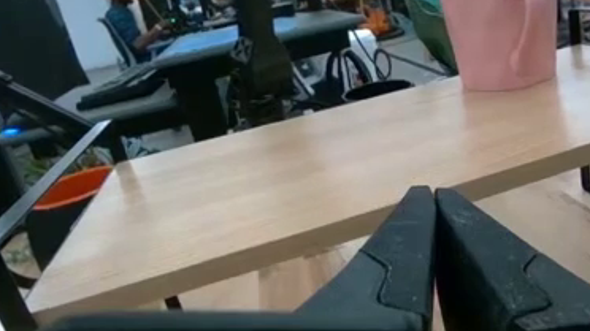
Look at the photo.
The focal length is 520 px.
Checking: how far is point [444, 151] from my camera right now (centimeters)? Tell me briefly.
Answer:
The z-distance from the camera to point [444, 151] is 29 cm.
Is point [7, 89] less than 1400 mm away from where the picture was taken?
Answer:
yes
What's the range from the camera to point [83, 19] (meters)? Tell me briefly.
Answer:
The distance from the camera to point [83, 19] is 3.45 m.
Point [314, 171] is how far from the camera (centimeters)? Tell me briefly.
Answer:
The range from the camera to point [314, 171] is 32 cm.
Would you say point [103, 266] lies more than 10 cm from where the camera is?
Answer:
yes
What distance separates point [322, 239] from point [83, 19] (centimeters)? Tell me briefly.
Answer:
The real-world distance between point [322, 239] and point [83, 19] is approximately 359 cm.
